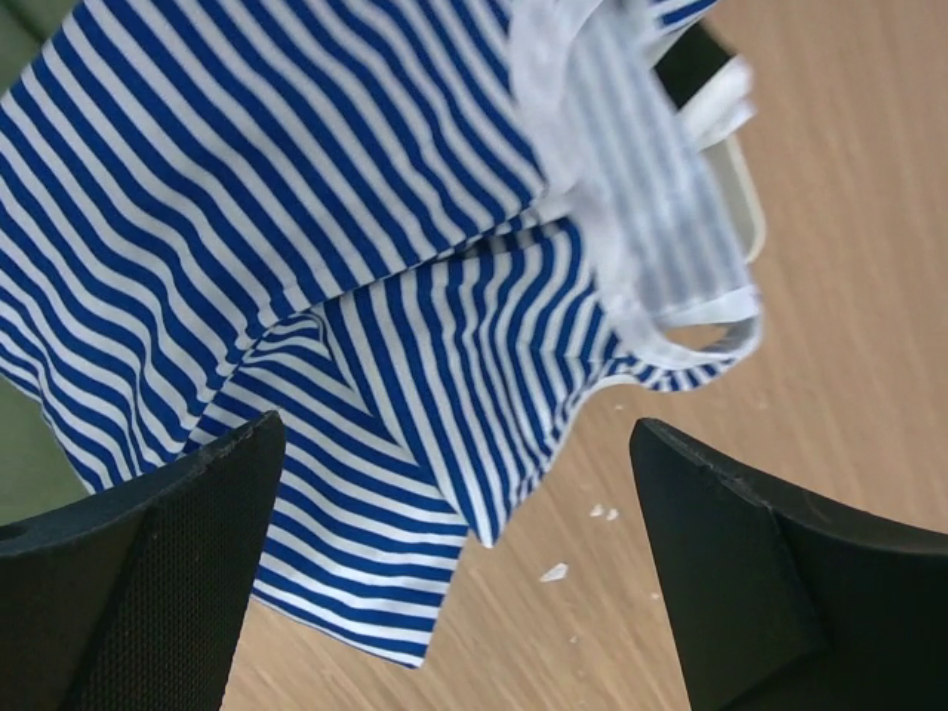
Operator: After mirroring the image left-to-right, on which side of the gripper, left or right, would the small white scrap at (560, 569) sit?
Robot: left
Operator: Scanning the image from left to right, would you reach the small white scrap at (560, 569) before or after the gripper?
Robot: after
